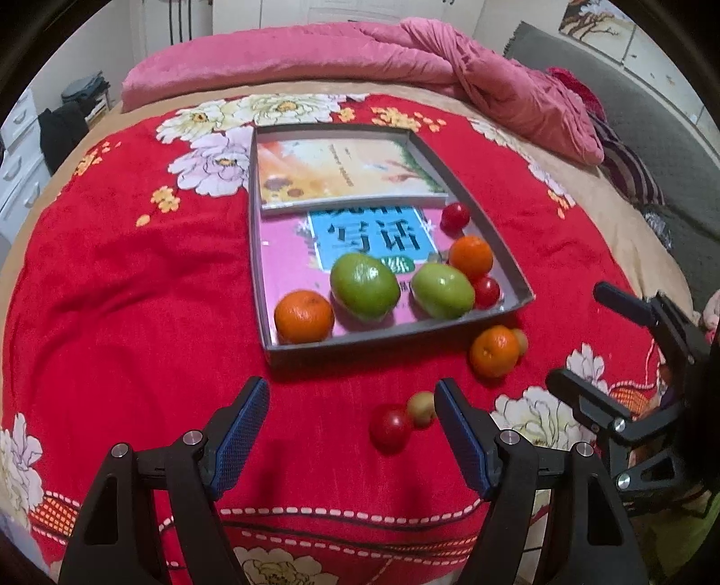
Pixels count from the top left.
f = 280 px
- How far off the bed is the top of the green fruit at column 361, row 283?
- 3.4 cm.
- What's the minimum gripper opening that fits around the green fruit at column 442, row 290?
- 4.7 cm.
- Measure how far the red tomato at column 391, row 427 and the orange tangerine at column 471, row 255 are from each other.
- 15.3 cm.
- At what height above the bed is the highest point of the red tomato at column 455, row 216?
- 2.2 cm.
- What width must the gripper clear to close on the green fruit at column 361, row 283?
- 5.0 cm.
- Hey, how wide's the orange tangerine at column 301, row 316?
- 3.8 cm.
